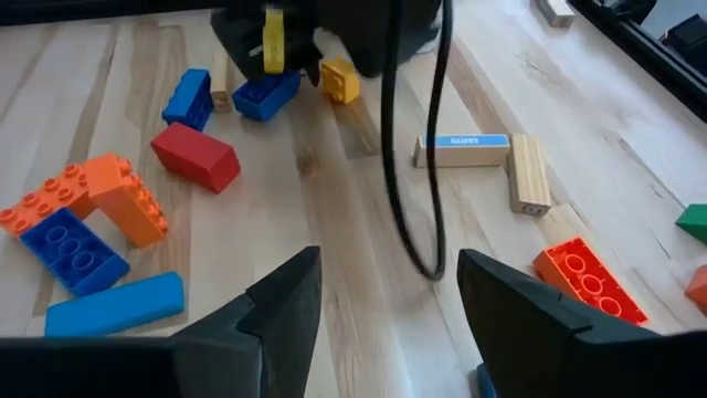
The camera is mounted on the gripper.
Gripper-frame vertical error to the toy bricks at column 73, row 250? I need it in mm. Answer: down 59 mm
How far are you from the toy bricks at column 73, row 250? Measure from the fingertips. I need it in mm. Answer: 243 mm
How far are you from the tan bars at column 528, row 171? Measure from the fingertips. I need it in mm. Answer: 226 mm
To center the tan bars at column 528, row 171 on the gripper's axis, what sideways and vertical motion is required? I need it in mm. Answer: right 126 mm, down 24 mm
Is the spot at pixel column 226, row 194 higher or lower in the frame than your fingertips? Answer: higher
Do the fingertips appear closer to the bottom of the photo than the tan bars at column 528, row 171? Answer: yes
